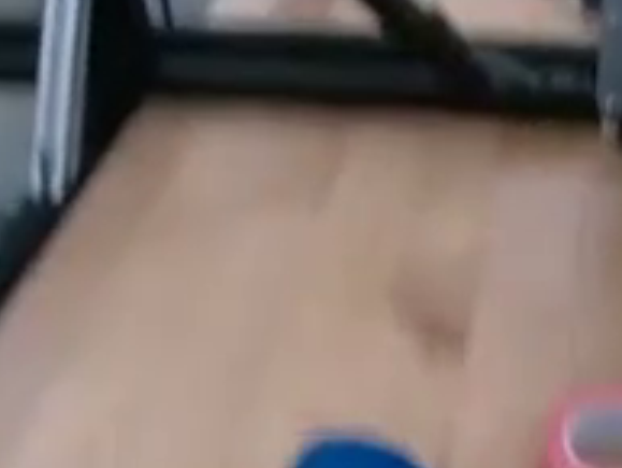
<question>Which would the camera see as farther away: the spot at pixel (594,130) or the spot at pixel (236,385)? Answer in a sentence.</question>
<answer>Out of the spot at pixel (594,130) and the spot at pixel (236,385), the one further from the camera is the spot at pixel (594,130).</answer>
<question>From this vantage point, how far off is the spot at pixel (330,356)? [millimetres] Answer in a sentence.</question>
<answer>In this image, the depth of the spot at pixel (330,356) is roughly 494 mm.</answer>
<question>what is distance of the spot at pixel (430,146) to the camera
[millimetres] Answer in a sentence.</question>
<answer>From where the picture was taken, the spot at pixel (430,146) is about 632 mm away.</answer>
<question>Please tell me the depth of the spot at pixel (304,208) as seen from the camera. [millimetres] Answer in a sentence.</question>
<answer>Along the camera's viewing axis, the spot at pixel (304,208) is 591 mm out.</answer>
